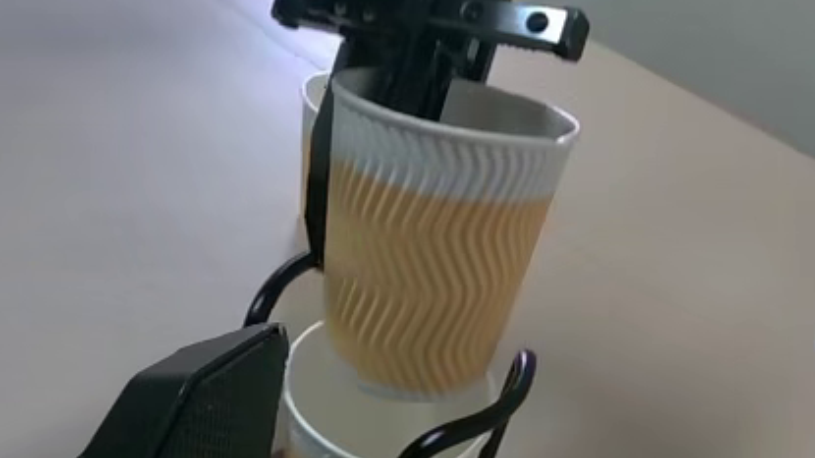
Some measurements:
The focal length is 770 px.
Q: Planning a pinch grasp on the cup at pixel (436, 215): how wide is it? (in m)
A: roughly 0.058 m
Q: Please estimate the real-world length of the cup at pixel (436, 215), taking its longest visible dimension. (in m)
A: roughly 0.096 m
